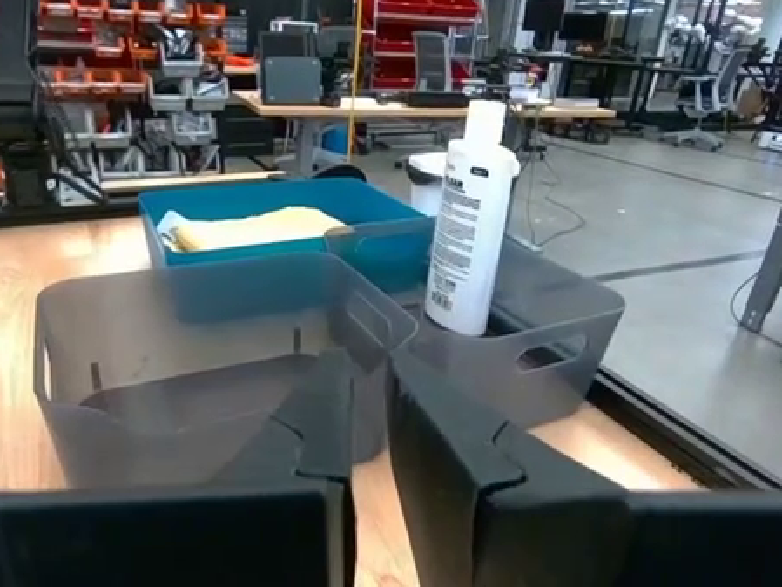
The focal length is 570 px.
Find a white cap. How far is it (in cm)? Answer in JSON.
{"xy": [486, 114], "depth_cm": 41.0}
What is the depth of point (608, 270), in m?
2.82
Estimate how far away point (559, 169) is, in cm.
474.5
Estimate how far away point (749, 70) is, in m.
5.05
